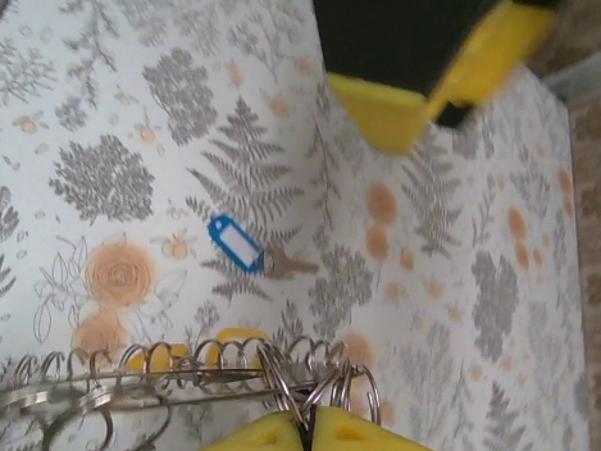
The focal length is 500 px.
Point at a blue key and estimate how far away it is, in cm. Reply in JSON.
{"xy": [238, 246], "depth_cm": 35.8}
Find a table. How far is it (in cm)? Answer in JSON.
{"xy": [39, 104], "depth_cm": 29.5}
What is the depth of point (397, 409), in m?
0.416
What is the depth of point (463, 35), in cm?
13.7
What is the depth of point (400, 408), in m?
0.418
